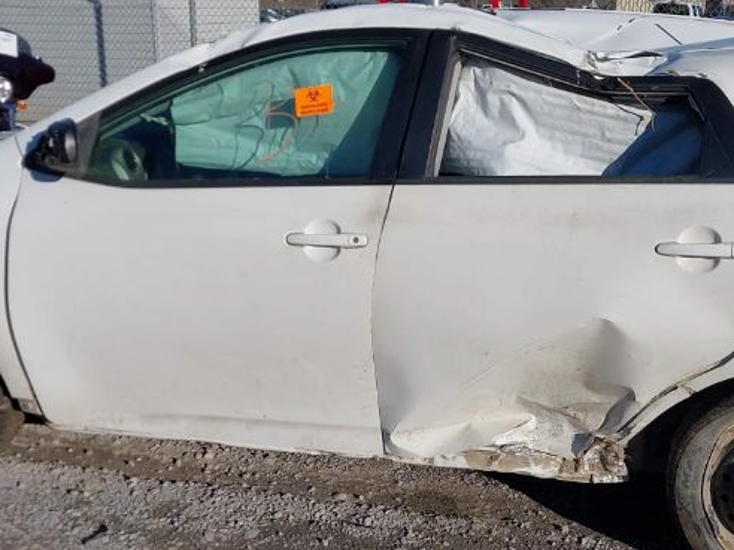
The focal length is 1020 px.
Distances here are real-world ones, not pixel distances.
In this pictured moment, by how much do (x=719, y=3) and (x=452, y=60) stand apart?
9.09m

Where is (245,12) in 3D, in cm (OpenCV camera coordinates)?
(-201, -436, 1725)

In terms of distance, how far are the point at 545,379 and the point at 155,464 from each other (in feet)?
5.96

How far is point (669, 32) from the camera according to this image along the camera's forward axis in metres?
3.89

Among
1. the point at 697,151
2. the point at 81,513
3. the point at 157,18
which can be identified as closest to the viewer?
the point at 697,151

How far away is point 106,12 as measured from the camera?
46.5 feet

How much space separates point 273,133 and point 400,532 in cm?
152

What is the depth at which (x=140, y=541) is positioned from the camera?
12.0ft

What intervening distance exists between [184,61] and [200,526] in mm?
1675

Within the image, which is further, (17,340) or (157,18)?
(157,18)

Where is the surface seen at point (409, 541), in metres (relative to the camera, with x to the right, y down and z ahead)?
(0.16, 0.97, 3.68)

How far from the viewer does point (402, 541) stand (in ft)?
12.1

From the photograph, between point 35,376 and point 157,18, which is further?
point 157,18

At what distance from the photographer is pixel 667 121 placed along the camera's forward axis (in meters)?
3.27

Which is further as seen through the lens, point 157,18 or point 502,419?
point 157,18

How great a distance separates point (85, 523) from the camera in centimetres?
377

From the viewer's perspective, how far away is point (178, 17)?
16339 mm

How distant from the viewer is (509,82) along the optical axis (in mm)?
3397

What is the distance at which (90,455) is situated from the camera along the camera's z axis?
4350mm

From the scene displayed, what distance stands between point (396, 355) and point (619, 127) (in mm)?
1053

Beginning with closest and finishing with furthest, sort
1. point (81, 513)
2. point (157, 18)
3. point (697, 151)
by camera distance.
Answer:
point (697, 151)
point (81, 513)
point (157, 18)

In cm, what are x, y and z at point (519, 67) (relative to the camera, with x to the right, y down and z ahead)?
(51, -68, 335)

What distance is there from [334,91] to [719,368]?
157cm
